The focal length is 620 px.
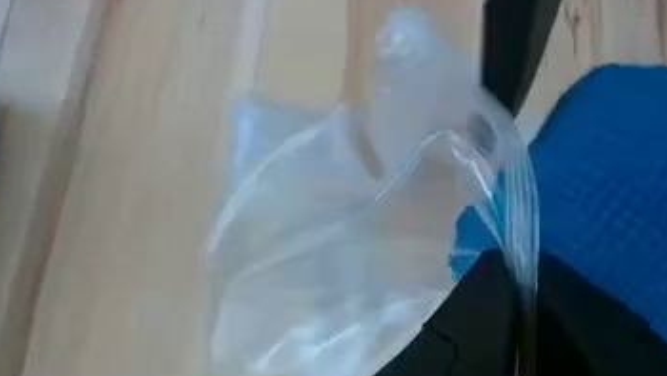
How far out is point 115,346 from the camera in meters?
0.23

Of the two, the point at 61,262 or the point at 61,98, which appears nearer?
the point at 61,262

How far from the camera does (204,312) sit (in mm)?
225

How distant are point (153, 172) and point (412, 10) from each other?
11.8cm

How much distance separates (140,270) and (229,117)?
0.212 ft

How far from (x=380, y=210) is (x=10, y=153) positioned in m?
0.16

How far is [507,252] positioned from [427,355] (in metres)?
0.04

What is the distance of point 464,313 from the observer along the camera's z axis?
0.252 feet

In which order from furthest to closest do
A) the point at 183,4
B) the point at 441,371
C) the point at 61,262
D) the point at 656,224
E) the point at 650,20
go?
the point at 183,4 → the point at 61,262 → the point at 650,20 → the point at 656,224 → the point at 441,371

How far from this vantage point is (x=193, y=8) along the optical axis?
273 millimetres

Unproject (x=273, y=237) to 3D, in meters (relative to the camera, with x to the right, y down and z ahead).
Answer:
(-0.020, 0.018, 0.228)

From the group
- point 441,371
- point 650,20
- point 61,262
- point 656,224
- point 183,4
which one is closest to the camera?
point 441,371

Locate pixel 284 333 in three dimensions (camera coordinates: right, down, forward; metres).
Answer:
(-0.015, 0.049, 0.215)

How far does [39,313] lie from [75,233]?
0.101 feet

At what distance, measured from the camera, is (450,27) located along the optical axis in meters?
0.23

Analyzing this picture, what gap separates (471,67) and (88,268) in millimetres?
159

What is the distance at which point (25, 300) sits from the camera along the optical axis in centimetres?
24.8

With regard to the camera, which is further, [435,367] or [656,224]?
[656,224]

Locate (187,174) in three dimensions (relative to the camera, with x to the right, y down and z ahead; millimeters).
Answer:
(-53, -5, 245)

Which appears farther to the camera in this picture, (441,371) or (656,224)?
(656,224)

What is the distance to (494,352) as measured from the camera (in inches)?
2.60

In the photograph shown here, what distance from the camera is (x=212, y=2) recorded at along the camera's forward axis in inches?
10.65

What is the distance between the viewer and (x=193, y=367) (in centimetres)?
22.0
